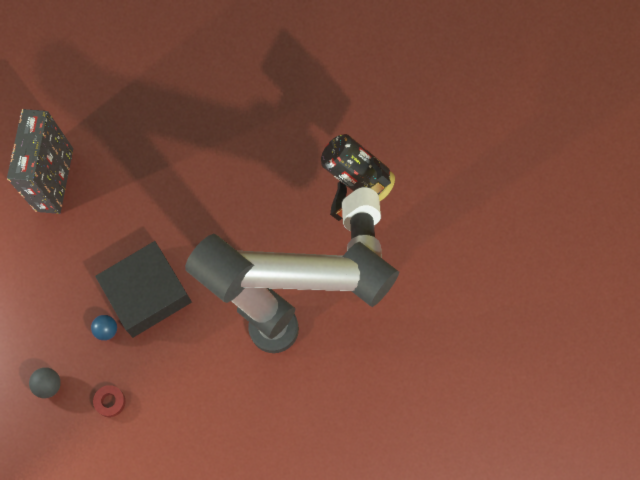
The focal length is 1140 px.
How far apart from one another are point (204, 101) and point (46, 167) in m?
0.414

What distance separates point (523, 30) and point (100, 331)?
120.3 cm

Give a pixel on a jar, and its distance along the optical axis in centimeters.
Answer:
(353, 164), 222.3 centimeters

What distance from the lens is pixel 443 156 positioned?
8.575 ft

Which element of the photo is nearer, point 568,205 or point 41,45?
point 568,205

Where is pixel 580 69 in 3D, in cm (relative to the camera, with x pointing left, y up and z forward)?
(-60.6, 39.7, 266.1)

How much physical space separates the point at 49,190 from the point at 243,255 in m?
0.768

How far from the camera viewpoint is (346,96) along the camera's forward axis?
2.680m

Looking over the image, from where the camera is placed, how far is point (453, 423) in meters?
2.415

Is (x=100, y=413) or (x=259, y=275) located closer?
(x=259, y=275)

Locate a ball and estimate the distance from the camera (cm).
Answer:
(104, 327), 247.9 cm

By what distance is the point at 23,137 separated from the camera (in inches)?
97.35

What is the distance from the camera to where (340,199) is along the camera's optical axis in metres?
2.261

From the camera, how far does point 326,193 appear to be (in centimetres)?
260.4

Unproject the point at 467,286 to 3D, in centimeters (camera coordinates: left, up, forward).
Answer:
(-32.4, -10.2, 251.0)

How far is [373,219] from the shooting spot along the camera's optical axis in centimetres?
215.9

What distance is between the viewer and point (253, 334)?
2.472 m

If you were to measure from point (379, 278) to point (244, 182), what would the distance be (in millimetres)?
702
